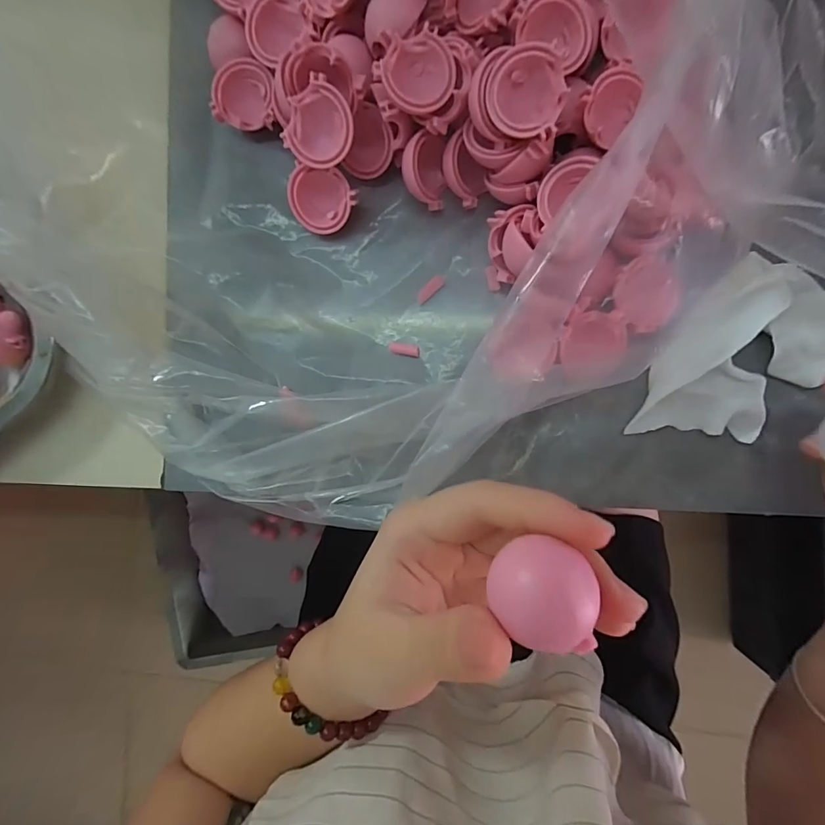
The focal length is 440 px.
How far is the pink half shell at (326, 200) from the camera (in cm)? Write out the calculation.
Endpoints: (321, 169), (321, 236)
Physical span ≈ 3.1 cm
Span in the image = 236 - 169 = 67 px
Distance = focal length × physical span / span in the image = 440 × 3.1 / 67 = 20.4 cm
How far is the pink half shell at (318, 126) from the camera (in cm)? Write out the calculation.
Endpoints: (319, 73), (318, 169)
Physical span ≈ 4.1 cm
Span in the image = √((319 - 318)² + (169 - 73)²) = 96 px
Distance = focal length × physical span / span in the image = 440 × 4.1 / 96 = 18.8 cm
